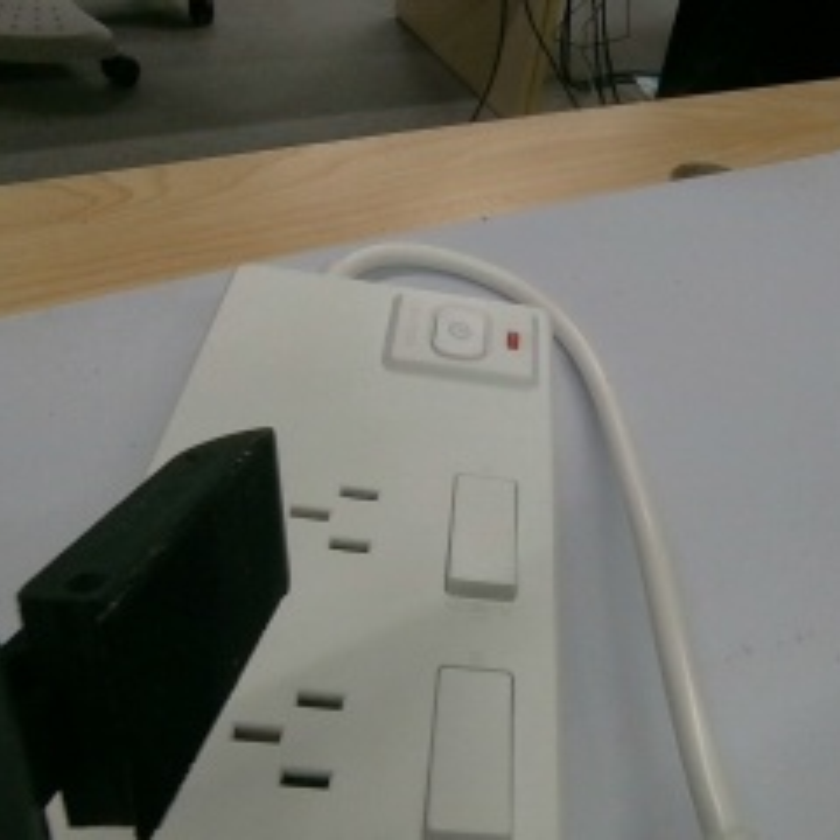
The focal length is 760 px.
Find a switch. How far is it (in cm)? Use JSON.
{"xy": [477, 729], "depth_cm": 13.0}
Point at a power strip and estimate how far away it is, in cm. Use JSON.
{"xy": [383, 733], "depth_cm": 12.7}
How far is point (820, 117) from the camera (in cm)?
44.6
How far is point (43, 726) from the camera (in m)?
0.062
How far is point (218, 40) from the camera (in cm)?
172.5
